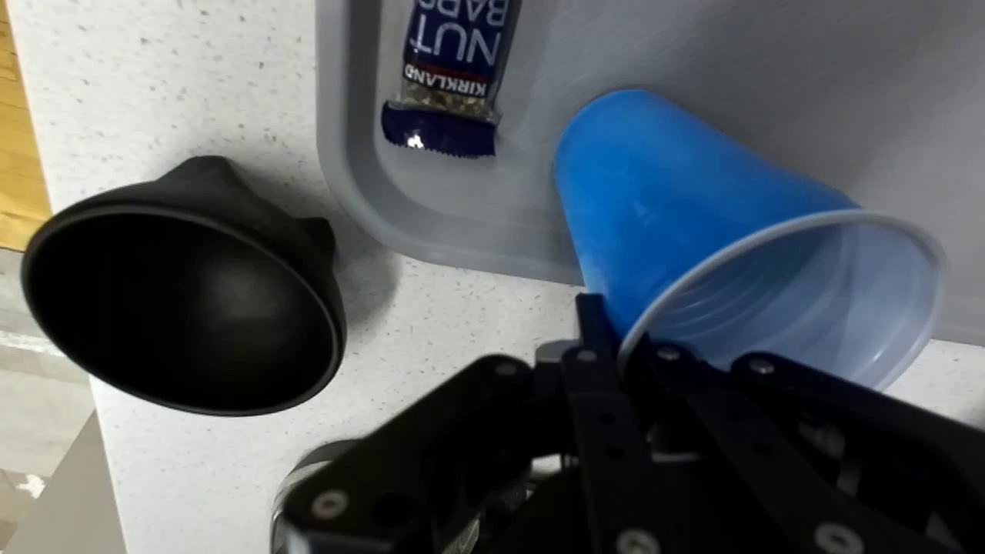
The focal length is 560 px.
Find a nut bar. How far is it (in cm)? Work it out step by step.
Location: (454, 70)
Edge pixels: (403, 64), (501, 80)
Span in pixels = √((501 − 403)² + (80 − 64)²) = 99 px
Actual span ≈ 3.6 cm
Depth = focal length × actual span ÷ span in pixels = 560 × 3.6 ÷ 99 = 20.4 cm
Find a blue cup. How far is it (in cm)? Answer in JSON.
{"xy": [676, 191], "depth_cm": 14.9}
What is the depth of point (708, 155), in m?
0.16
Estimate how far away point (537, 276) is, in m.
0.27
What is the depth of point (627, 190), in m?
0.17
